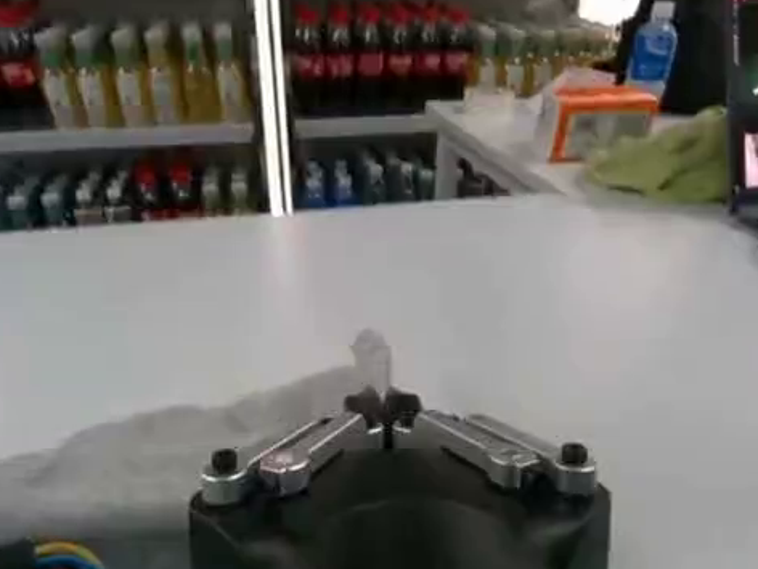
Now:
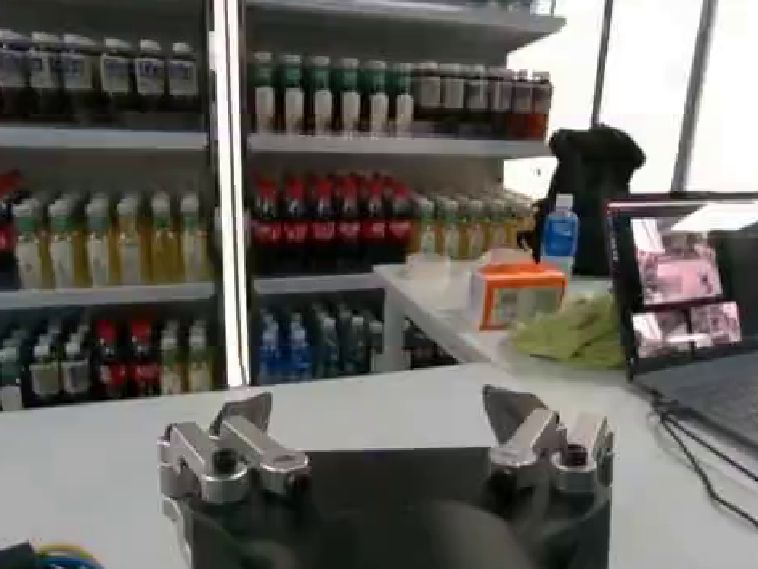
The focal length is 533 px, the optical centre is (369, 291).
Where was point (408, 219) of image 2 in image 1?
[467, 51]
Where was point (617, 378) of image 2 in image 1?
[716, 211]
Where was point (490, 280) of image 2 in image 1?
[566, 103]
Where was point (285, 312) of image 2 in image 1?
[329, 159]
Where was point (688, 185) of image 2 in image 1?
out of view
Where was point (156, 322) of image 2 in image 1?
[196, 167]
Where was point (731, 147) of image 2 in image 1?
out of view
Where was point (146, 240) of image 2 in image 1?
[179, 74]
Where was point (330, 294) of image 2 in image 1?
[377, 139]
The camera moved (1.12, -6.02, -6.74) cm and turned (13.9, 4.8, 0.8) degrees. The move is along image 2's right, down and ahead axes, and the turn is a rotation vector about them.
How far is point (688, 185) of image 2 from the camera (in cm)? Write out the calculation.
In image 1: out of view, so can't triangulate
Estimated depth ≈ 237.8 cm
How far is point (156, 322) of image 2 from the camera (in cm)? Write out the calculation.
In image 1: (196, 167)
Lens distortion: small
With the camera's turn undone = (196, 167) rotated by (-13.9, -4.8, -0.8) degrees = (149, 300)
Parallax in y = 300 - 322 = -22 px
Pixels from centre = 300 - 291 = 9 px
Depth = (focal length · move down - pixels from centre · move ahead) / parallax = (533 · (-6.02) - 9 · (-6.74)) / (-22) = (-3208.66 - (-60.66)) / (-22) = -3148 / (-22) = 143.1 cm
